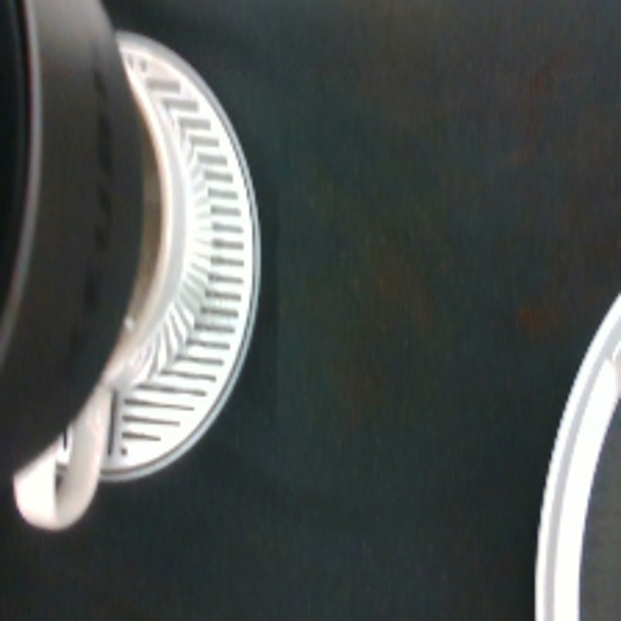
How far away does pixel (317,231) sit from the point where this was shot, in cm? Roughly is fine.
38

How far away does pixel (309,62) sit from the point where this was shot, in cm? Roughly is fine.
38

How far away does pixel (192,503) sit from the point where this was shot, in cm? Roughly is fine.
37

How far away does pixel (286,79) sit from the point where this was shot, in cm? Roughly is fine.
38

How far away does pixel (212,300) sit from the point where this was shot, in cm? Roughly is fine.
35

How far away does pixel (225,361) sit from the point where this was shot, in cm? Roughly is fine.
35

